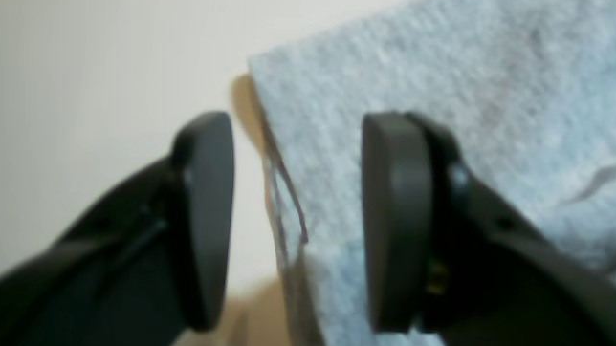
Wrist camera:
1. Give me the range from the camera to the spot at <242, 132>. (Unit: cm) Tell me briefly.
The depth is 22.7 cm.
2. Quick one: the spot at <87, 142> or the spot at <249, 228>, which is farther out from the camera? Tell me briefly.
That's the spot at <87, 142>.
3. Please tell me the depth of the spot at <303, 335> as seen from the camera. (Unit: cm) Tell me briefly.
About 19.0 cm.
4. between the spot at <351, 309> and the spot at <270, 188> which is further from camera
Tell me briefly.
The spot at <270, 188> is the more distant one.
5. Need depth of the spot at <119, 138> from the camera. (Unit: cm) Tell me briefly.
25.2 cm or so.
6. The spot at <119, 138> is how far from the spot at <303, 335>, in cm? Tell me briefly.
Looks like 13.3 cm.
